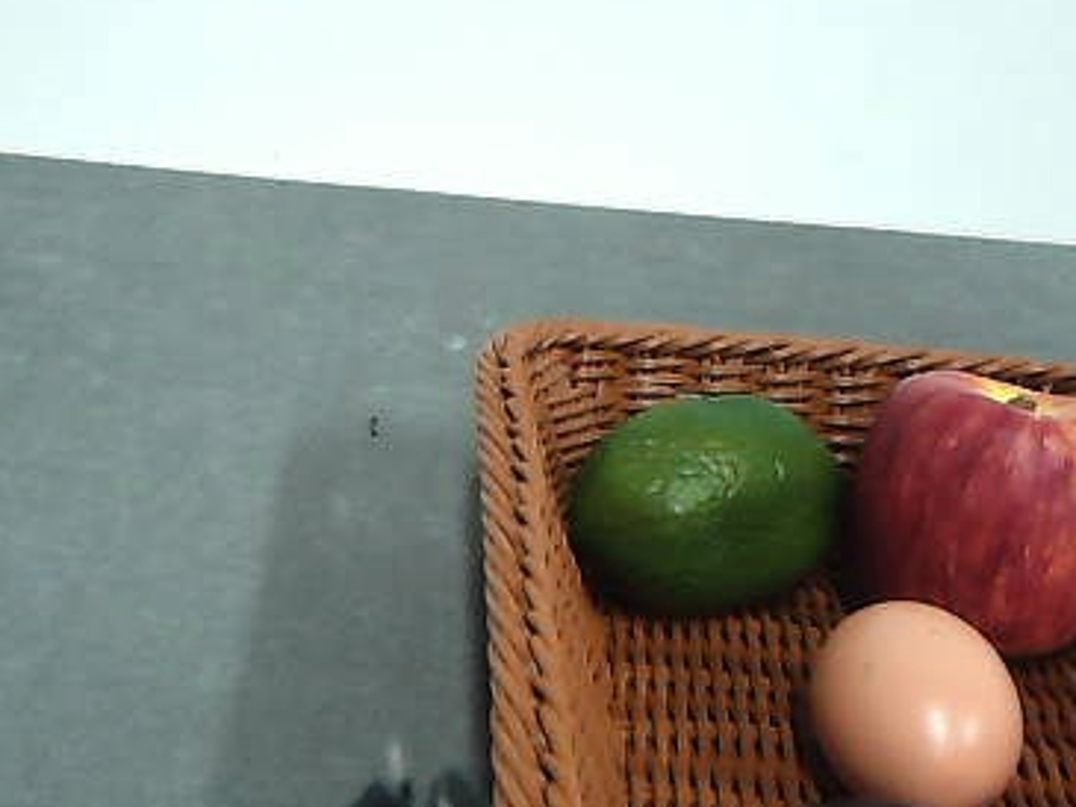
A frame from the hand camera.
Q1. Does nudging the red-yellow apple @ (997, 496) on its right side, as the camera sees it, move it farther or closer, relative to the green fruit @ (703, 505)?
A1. Closer

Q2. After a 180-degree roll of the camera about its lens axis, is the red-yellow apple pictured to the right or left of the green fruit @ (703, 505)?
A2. Left

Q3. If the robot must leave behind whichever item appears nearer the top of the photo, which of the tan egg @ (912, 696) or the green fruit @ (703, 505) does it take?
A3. The tan egg

